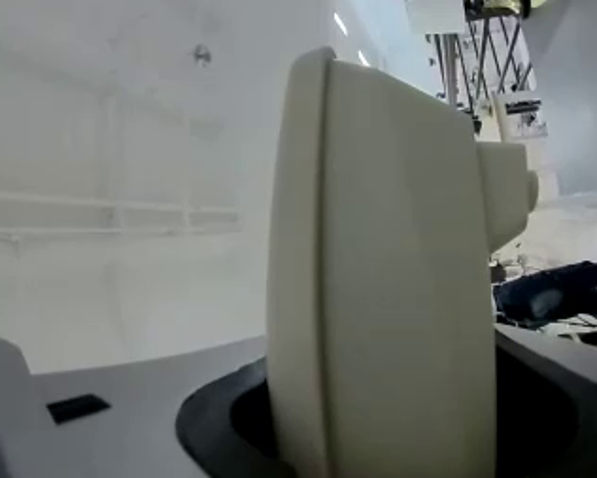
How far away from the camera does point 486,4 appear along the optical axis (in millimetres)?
544

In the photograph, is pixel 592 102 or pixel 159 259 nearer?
pixel 592 102

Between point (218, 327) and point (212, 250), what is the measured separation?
784 mm

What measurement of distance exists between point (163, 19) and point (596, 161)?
3743 mm

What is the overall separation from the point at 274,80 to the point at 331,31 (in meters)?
0.94

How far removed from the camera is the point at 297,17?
117.71 inches

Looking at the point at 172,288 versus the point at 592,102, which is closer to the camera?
the point at 592,102

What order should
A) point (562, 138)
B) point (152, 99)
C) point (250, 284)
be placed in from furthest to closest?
point (250, 284)
point (152, 99)
point (562, 138)

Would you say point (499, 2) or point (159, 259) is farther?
point (159, 259)

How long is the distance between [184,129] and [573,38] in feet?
10.59

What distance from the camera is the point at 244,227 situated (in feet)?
11.27

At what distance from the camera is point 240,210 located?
342.9cm

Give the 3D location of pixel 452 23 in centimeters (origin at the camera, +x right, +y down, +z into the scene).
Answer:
(42.0, -65.1, 60.9)

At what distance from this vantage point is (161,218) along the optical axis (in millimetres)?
2654

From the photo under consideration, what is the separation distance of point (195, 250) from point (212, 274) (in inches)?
12.66

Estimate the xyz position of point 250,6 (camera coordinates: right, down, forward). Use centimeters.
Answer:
(-87.9, -299.3, 319.6)

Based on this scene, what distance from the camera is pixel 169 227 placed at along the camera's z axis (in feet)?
8.90

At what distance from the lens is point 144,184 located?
258.6cm

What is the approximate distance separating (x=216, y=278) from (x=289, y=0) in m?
3.45

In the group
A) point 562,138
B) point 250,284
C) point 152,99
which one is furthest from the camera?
point 250,284

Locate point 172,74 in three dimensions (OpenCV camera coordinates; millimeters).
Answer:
(-1415, -1607, 2756)

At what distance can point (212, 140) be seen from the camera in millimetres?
3230

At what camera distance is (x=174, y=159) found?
2.84 meters
